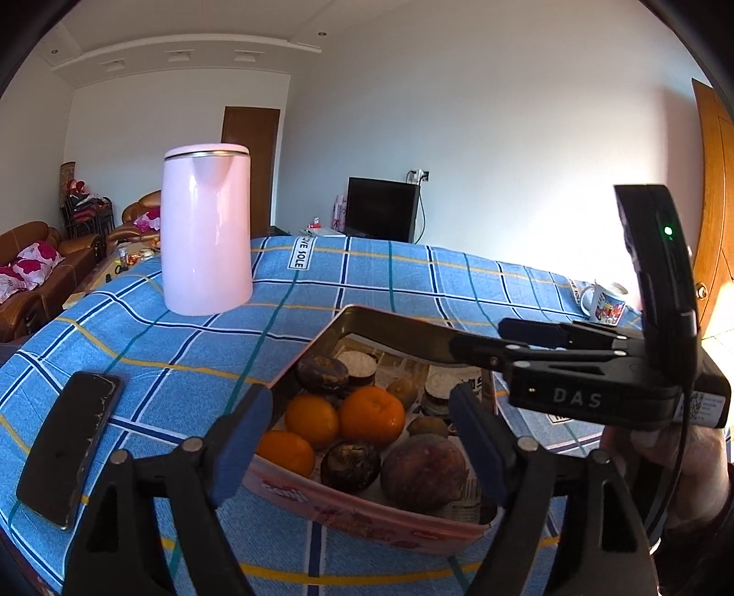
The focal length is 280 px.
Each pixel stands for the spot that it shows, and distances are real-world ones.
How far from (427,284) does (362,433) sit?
345 millimetres

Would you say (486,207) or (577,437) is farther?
(486,207)

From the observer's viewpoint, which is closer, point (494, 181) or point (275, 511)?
point (275, 511)

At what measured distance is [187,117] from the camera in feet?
8.794

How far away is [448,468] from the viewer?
0.126m

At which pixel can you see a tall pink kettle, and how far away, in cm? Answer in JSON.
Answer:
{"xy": [207, 234], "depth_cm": 29.3}

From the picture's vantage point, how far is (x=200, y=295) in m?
0.315

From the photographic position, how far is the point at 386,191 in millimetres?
1786

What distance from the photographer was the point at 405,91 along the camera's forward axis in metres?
1.624

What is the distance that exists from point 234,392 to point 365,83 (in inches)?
110.61

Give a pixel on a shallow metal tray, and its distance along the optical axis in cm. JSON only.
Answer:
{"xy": [394, 328], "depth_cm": 29.1}

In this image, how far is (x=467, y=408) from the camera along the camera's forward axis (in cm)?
9.1

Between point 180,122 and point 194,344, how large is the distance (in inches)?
170.00

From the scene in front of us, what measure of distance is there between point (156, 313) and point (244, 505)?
0.966 ft

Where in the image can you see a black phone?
[69,443]

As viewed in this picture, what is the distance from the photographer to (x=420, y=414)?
0.730 ft

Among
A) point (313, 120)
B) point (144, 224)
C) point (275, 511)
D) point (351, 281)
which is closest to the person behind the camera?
point (275, 511)

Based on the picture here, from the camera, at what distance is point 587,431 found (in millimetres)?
196

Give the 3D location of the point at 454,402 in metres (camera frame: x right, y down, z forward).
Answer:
(0.037, 0.035, 0.102)

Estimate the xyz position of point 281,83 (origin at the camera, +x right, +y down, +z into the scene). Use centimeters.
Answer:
(-121.9, -364.7, 319.0)

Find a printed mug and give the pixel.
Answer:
[603,303]
